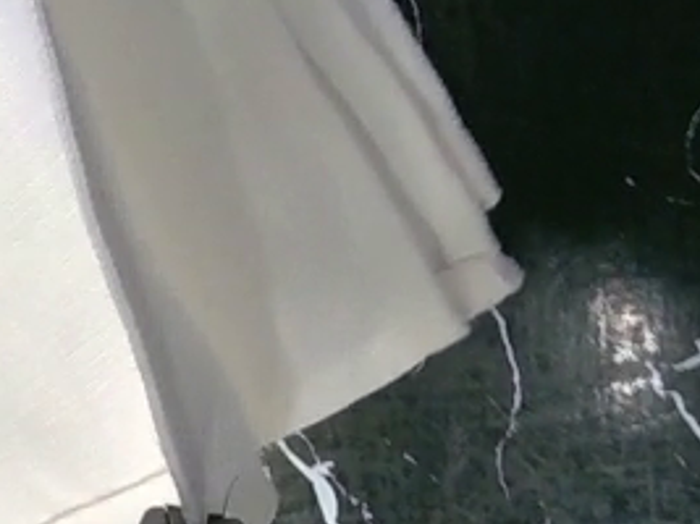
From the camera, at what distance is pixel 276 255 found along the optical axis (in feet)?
0.61

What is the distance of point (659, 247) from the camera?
17.7 centimetres

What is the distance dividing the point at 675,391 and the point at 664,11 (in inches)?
2.50

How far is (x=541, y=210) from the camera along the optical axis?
17.8cm

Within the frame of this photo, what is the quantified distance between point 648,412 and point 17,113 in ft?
0.41

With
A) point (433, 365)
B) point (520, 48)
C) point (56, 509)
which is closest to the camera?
point (520, 48)

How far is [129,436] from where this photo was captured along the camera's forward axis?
0.21 m

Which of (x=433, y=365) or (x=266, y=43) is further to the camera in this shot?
(x=433, y=365)

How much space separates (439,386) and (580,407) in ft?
0.08

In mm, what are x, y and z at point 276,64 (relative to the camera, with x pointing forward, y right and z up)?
(173, -12, 32)

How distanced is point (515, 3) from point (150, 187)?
2.66 inches

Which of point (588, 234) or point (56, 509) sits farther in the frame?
point (56, 509)

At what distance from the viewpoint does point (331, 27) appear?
0.557ft

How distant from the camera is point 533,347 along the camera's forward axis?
0.614 ft

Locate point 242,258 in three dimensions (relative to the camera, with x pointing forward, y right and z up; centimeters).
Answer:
(18.7, -2.0, 0.1)

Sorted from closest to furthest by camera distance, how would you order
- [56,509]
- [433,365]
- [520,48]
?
[520,48] → [433,365] → [56,509]

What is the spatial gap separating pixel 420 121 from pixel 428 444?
63 mm

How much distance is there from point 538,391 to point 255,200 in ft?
0.20

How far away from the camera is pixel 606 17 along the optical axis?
0.17 meters

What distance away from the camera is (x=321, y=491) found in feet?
0.68

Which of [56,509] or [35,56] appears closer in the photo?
[35,56]

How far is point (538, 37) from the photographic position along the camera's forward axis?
0.553ft

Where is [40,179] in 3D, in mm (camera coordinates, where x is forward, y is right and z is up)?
(190, -58, 15)
